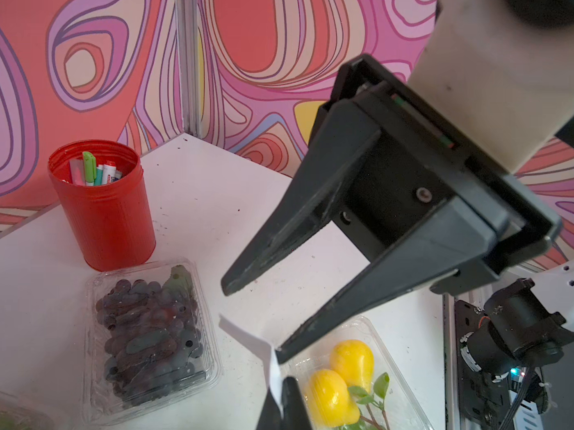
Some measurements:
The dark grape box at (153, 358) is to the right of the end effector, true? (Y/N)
N.

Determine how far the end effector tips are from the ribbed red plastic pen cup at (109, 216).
About 14.4 inches.

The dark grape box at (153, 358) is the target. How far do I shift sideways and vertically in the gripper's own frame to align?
Left by 5.4 inches and down by 6.0 inches.

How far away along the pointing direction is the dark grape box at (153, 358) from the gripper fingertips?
About 5.8 inches.

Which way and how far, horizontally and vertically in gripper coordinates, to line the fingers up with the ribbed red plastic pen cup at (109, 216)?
Left by 9.1 inches and down by 2.1 inches.

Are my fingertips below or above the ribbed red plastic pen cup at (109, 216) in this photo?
Below.

